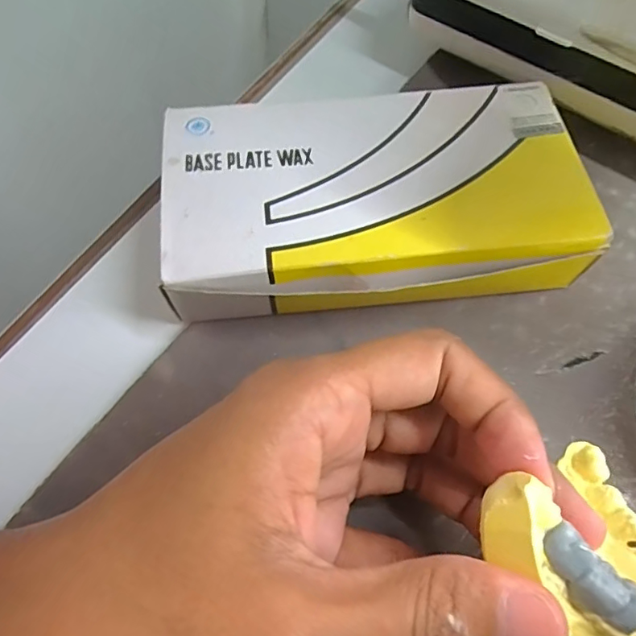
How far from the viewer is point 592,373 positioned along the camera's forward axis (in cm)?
18.5

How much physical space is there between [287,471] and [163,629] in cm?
3.6

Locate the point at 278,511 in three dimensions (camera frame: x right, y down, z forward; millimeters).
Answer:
(-8, 41, 108)

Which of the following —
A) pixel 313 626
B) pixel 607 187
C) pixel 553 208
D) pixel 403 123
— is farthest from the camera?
pixel 607 187

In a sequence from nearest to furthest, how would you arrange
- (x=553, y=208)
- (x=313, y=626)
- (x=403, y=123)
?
(x=313, y=626), (x=553, y=208), (x=403, y=123)

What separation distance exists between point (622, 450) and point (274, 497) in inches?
5.21

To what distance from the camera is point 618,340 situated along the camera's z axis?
0.626 ft

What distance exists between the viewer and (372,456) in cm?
15.4

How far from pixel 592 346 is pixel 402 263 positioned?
83 millimetres

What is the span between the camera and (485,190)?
179 mm

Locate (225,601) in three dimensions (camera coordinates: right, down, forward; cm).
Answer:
(-1.7, 5.2, 9.4)

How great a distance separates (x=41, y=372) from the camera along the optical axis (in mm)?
206

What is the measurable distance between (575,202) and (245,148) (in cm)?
11.8

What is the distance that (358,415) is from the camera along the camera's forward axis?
122 mm

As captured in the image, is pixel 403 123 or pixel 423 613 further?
pixel 403 123

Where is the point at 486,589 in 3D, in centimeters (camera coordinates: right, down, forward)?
(3.4, 5.6, 10.4)

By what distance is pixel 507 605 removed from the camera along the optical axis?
10.3 centimetres

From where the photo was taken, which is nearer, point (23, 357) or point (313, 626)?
point (313, 626)

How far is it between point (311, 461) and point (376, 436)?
0.114 ft

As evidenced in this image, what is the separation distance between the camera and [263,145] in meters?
0.188

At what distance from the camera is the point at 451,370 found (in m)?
0.127

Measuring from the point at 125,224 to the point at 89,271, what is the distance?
0.082 ft

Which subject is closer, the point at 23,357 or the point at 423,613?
the point at 423,613
